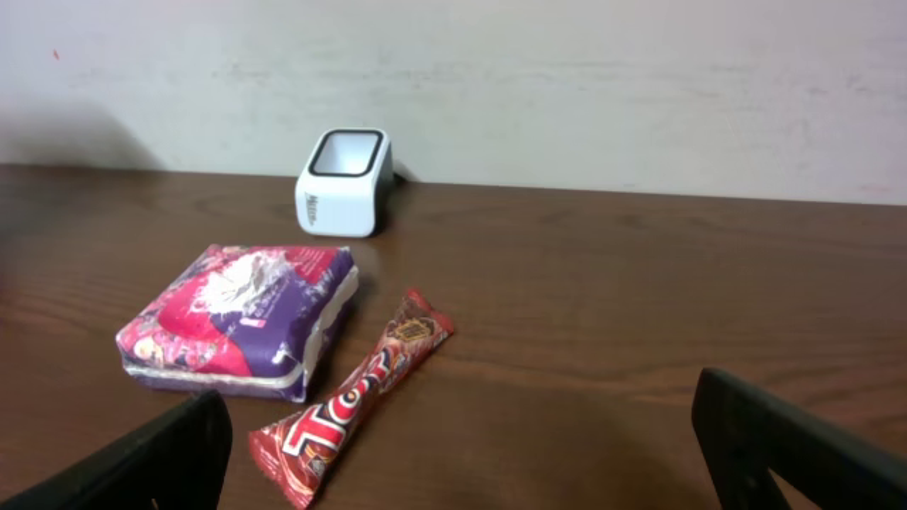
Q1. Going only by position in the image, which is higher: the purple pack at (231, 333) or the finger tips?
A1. the purple pack at (231, 333)

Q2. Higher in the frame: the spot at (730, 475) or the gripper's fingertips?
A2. the gripper's fingertips

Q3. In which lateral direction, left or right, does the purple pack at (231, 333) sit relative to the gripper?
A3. left

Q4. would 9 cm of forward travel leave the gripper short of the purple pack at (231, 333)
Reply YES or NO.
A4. YES

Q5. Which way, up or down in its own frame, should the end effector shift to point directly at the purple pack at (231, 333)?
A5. down

